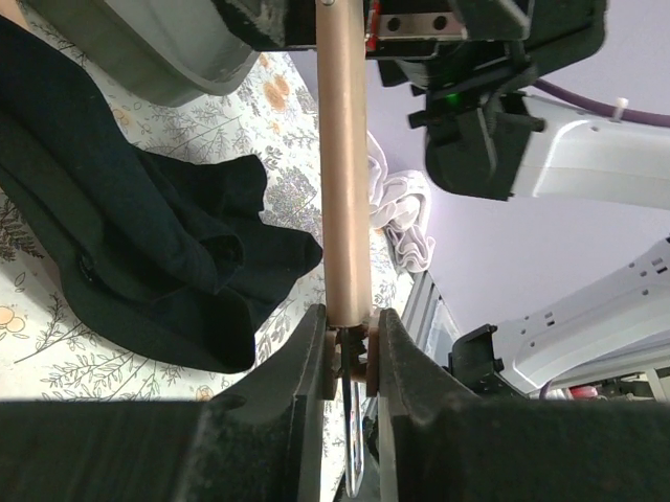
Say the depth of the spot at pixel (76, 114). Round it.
About 24 centimeters
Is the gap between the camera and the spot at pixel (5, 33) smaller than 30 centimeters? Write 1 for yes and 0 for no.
1
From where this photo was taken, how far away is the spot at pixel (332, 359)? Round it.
About 13 centimeters
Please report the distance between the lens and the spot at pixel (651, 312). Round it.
About 36 centimeters
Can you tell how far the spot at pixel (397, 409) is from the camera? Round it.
About 7 centimeters
